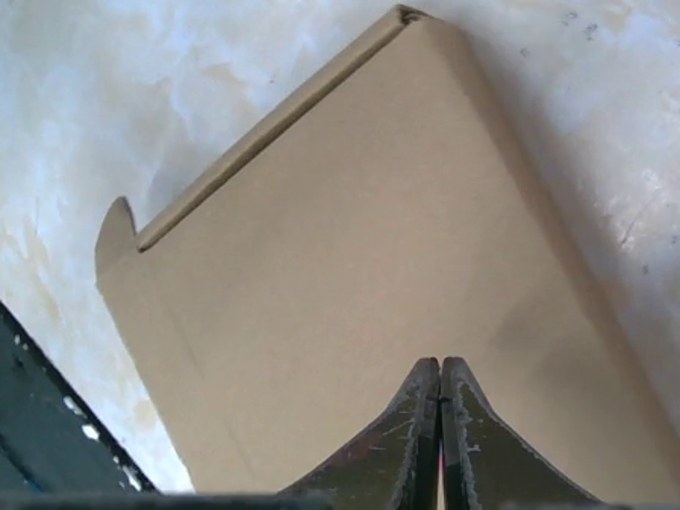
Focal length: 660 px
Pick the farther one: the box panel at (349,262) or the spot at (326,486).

The box panel at (349,262).

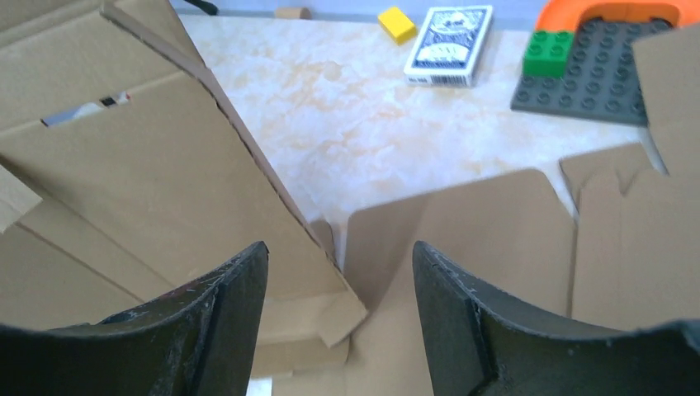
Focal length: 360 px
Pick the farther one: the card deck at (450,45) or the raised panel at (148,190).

The card deck.

